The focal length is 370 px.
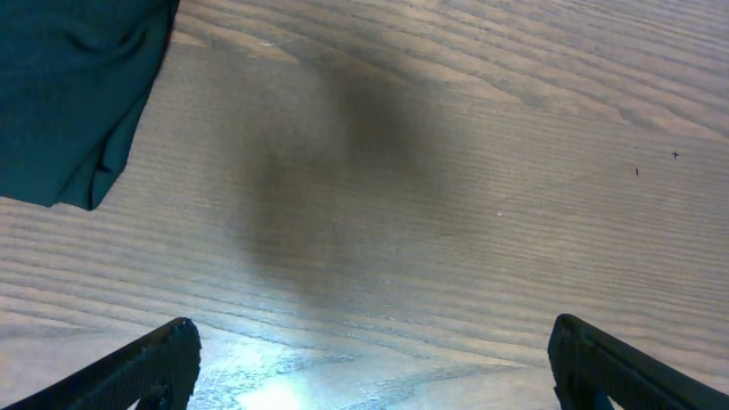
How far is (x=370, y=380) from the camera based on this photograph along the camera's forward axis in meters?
0.23

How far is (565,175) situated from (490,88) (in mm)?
83

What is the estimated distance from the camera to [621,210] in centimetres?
26.7

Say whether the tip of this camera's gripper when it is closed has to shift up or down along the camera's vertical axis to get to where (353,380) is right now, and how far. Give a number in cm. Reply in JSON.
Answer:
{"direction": "down", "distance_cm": 7.3}

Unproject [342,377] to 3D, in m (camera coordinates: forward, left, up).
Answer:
(0.223, 0.015, -0.104)

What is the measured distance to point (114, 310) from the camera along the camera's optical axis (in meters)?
0.21

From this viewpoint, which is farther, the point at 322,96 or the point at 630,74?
the point at 630,74

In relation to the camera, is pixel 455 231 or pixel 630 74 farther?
pixel 630 74

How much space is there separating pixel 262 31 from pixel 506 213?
0.21 m

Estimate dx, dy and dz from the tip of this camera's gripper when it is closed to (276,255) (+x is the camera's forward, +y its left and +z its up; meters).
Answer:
(0.132, 0.055, 0.003)

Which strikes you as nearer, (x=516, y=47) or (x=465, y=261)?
(x=465, y=261)

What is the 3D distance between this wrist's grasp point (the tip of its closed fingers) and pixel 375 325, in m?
0.14

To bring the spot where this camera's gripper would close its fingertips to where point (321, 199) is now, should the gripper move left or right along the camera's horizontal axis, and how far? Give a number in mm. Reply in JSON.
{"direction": "left", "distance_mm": 28}

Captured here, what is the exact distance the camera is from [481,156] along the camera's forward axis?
0.26 m

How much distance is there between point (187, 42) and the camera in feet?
0.78

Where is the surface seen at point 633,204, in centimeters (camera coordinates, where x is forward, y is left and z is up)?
(27.0, -19.6, 0.1)

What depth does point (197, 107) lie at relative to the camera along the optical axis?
23.4 cm

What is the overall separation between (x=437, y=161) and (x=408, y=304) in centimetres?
9.7

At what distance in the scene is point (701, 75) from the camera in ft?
0.97

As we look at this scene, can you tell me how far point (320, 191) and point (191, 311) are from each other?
4.10 inches

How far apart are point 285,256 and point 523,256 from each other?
0.16 metres

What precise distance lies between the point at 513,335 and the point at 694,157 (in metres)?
0.20

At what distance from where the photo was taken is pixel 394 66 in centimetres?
25.8

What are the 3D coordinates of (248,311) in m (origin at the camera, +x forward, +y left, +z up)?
(0.221, 0.071, -0.063)

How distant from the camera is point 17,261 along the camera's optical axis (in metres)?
0.21

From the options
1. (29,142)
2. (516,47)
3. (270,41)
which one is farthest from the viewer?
(516,47)

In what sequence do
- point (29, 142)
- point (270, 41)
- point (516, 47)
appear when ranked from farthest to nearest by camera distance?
point (516, 47) → point (270, 41) → point (29, 142)
